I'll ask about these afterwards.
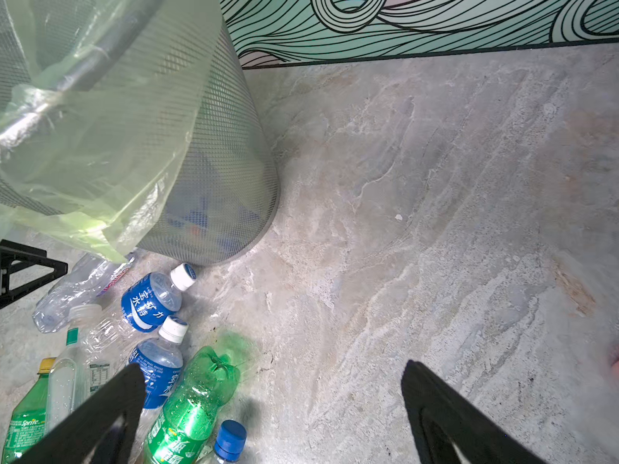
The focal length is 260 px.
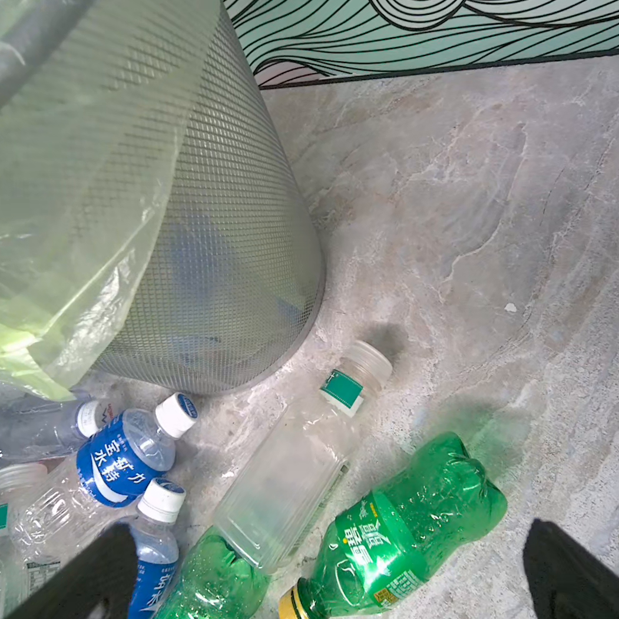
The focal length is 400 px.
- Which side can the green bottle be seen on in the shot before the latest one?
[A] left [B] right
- [A] left
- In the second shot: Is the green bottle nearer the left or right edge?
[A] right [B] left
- [A] right
